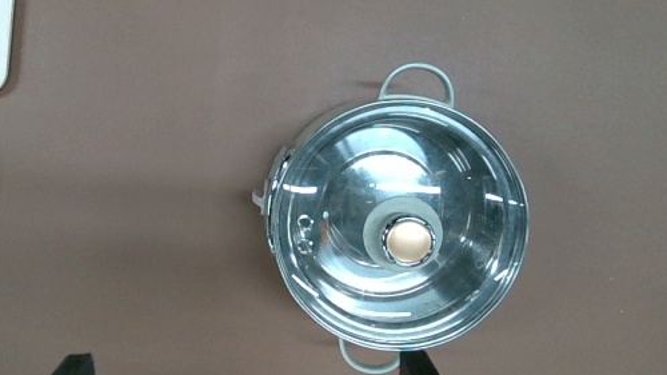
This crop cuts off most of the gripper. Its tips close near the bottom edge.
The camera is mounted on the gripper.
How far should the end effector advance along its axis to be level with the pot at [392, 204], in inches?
Approximately 11.4 inches.

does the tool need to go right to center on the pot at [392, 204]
Yes

